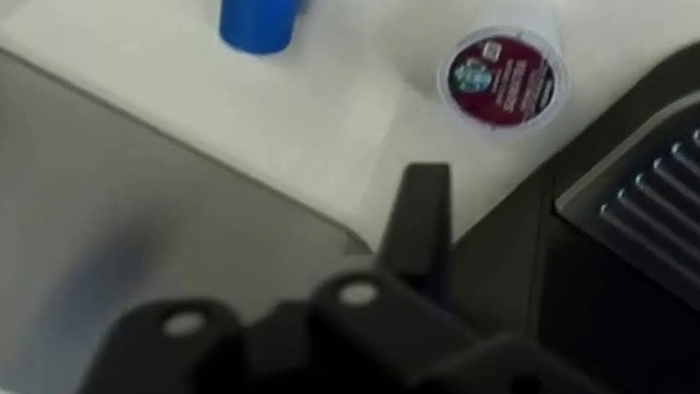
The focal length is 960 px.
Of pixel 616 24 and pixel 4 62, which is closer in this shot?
pixel 616 24

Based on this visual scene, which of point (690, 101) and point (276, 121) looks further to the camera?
point (276, 121)

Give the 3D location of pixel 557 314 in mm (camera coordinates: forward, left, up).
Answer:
(373, -81, -46)

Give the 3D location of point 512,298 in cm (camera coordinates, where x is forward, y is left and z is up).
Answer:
(38.1, -6.4, -4.0)

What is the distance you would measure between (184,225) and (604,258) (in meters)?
0.184

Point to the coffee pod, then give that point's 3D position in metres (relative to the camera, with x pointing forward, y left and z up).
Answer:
(504, 68), at (0.355, -0.058, 0.048)

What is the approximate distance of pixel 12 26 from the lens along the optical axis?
458mm

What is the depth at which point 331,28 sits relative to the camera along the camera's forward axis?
41.7 centimetres

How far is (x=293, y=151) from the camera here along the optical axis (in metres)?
0.468

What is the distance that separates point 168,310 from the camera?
114 millimetres

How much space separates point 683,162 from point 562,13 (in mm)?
78

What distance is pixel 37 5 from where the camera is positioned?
447 millimetres

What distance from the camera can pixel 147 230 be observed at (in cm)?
43.3

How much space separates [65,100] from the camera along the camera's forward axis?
0.460m

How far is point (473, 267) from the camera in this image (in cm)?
43.5

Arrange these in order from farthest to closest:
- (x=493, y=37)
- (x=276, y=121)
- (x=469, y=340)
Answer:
(x=276, y=121)
(x=493, y=37)
(x=469, y=340)

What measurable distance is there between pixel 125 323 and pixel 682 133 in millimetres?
290
